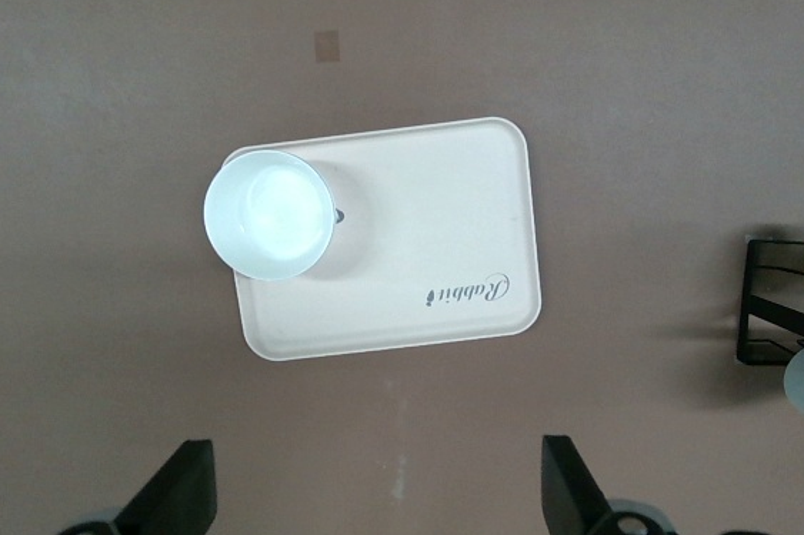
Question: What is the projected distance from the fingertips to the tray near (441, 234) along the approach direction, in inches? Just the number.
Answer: 15.7

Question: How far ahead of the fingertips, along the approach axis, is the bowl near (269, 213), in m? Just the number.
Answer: 0.383

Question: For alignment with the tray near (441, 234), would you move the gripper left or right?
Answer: right

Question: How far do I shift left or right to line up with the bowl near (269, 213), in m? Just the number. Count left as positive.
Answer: +0.134

